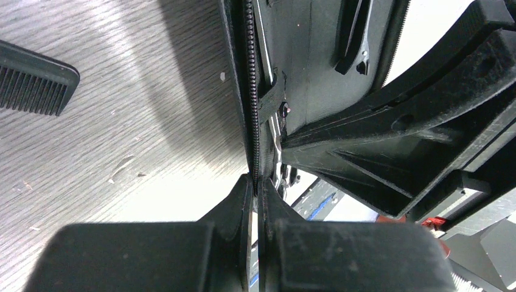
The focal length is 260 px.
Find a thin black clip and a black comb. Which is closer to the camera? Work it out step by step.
Thin black clip: at (353, 36), depth ≈ 20.4 cm
Black comb: at (36, 79), depth ≈ 9.0 cm
Depths: 9.0 < 20.4
Answer: black comb
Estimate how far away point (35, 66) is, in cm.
8.8
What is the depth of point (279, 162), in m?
0.169
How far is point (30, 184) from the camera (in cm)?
10.5
